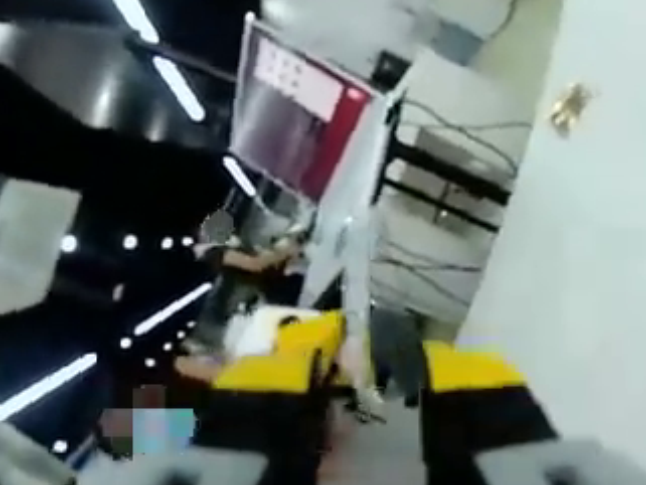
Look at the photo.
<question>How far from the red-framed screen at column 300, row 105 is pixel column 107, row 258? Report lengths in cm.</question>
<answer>415.4</answer>
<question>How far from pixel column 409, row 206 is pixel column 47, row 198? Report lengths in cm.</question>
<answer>217.5</answer>
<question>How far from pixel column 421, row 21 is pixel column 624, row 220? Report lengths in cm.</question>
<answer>415.8</answer>
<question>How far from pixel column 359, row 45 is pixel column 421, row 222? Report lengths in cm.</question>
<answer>297.7</answer>
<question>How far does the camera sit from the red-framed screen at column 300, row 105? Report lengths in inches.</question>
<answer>25.2</answer>
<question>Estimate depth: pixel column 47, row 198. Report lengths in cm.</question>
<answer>225.1</answer>
